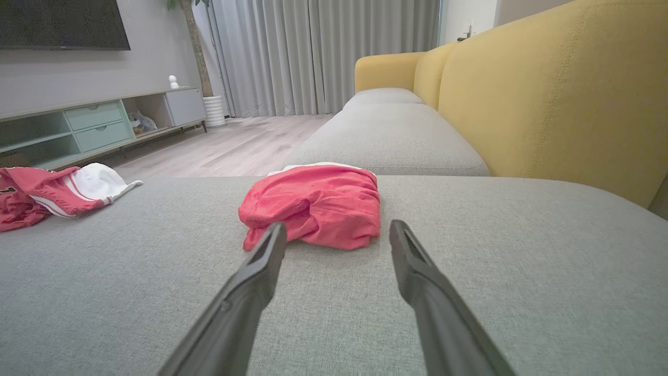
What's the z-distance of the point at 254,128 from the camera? 2.99 m.
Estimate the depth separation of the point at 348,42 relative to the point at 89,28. 1.32 m.
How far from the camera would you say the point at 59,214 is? 0.38 m.
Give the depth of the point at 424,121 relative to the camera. 0.98 m.
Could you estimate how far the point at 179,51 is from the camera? 2.90 m.
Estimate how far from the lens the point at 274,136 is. 2.57 m.
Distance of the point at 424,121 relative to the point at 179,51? 3.22 m.
